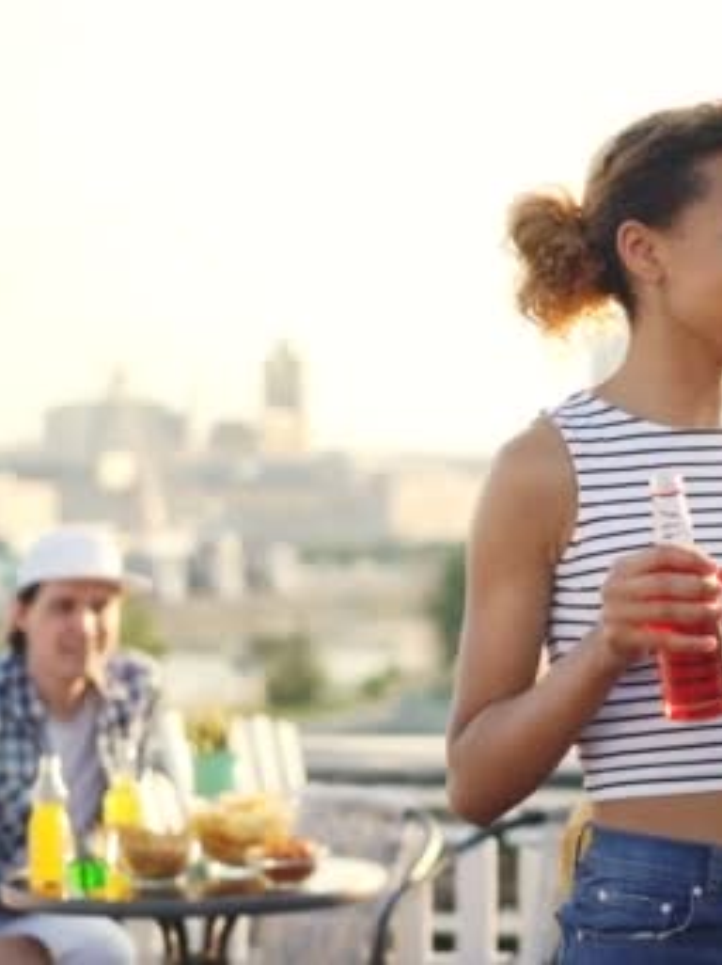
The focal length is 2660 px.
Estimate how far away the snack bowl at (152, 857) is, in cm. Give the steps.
Opposite edges: (121, 848), (193, 848)
Real span ≈ 13.2 cm
Span in pixels = 193 − 121 = 72 px
Distance from the camera = focal length × real span / span in pixels = 2660 × 13.2 / 72 = 487.7 cm
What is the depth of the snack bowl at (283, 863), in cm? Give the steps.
Opposite edges: (258, 871), (324, 850)
Real span ≈ 13.0 cm
Span in pixels = √((324 − 258)² + (871 − 850)²) = 69 px
Distance from the camera = focal length × real span / span in pixels = 2660 × 13.0 / 69 = 501.2 cm
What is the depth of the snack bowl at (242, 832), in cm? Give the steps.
Opposite edges: (190, 823), (294, 823)
Real span ≈ 19.4 cm
Span in pixels = 294 − 190 = 104 px
Distance from the camera = focal length × real span / span in pixels = 2660 × 19.4 / 104 = 496.2 cm
